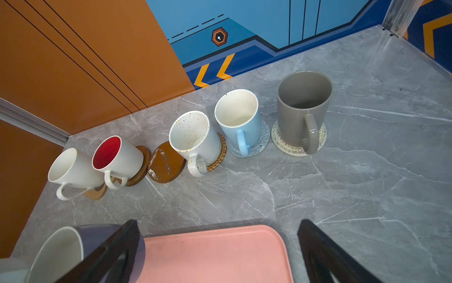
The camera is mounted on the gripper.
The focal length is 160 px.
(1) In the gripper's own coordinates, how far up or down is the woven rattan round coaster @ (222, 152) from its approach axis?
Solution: Down 11.4 centimetres.
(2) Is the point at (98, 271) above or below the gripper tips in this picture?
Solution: Below.
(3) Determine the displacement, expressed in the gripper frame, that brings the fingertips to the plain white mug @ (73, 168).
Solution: Left 34.1 centimetres / down 14.2 centimetres / forward 24.2 centimetres.
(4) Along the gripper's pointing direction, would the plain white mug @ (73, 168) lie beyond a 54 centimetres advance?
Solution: No.
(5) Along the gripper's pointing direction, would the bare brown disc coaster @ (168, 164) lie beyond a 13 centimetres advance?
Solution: Yes.
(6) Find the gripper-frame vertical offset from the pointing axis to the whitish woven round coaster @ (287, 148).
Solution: Down 8.1 centimetres.
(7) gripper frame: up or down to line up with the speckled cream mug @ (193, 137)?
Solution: Down.
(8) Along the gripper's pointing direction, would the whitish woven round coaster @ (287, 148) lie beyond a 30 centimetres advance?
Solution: No.
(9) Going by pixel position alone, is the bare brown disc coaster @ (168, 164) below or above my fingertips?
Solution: Above.
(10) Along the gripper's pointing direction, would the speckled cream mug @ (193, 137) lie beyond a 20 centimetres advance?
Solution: Yes.
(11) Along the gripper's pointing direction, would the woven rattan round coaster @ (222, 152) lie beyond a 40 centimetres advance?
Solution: No.
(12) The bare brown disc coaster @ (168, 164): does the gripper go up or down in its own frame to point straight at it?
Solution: Down.
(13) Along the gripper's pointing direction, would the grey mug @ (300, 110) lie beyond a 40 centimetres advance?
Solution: No.
